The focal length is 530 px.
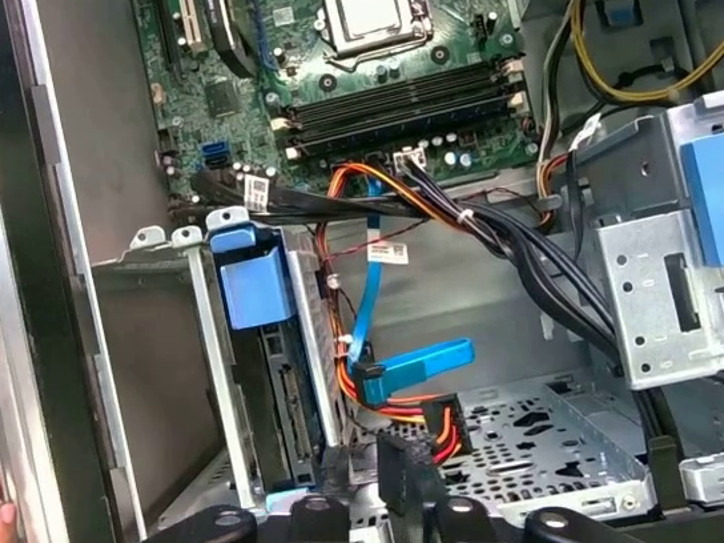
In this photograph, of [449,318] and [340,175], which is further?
[449,318]

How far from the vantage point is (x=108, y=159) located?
0.285m

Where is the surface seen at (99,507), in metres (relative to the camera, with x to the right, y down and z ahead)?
(-0.099, 0.089, 0.195)

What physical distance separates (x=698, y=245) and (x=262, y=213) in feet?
0.660

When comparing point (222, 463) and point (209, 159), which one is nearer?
point (222, 463)

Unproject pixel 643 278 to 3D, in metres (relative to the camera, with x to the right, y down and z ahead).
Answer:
(0.102, 0.003, 0.194)

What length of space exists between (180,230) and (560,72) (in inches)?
10.39

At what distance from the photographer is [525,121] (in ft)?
1.073

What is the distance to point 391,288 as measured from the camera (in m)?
0.364

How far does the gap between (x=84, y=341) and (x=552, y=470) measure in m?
0.204

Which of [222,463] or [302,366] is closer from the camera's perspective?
[302,366]

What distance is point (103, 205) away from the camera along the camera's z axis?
0.884 ft

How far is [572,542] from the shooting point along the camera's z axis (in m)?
0.102

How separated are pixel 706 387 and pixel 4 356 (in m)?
0.438

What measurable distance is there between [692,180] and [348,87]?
0.220 meters

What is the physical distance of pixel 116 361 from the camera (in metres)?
0.252

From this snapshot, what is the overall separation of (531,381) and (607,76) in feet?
0.676

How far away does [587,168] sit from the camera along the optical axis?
0.891 feet

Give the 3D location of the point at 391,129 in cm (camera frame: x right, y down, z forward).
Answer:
(1.8, -8.6, 31.9)

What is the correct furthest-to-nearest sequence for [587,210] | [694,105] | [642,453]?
[587,210] → [642,453] → [694,105]

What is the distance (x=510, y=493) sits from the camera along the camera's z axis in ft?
0.731

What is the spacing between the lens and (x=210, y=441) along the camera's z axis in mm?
334

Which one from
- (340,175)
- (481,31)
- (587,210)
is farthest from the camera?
(481,31)
